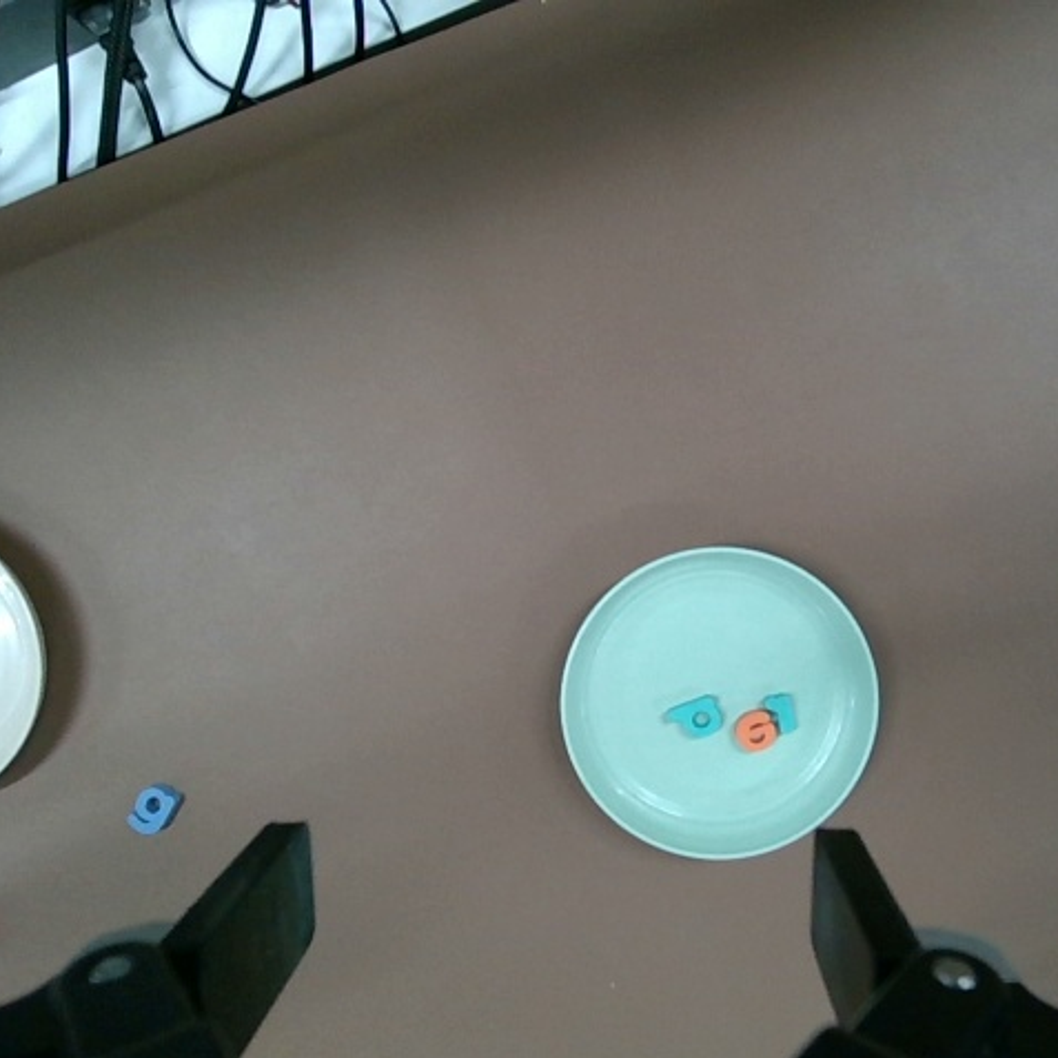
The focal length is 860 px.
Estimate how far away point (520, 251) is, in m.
0.549
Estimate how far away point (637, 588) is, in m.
0.545
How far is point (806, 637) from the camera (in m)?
0.553
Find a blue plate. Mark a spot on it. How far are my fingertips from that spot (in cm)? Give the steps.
Where the fingertips would meet: pixel (569, 848), depth ~ 16.4 cm
Blue plate: pixel (721, 675), depth ~ 55.6 cm
Ahead = object depth - fingertip depth = 55.6 - 16.4 = 39.2 cm
Right of the fingertips ~ 7.3 cm
Down from the fingertips ~ 3.1 cm
Total distance = sqrt(ahead**2 + right**2 + down**2) = sqrt(39.2**2 + 7.3**2 + 3.1**2) = 40.0 cm
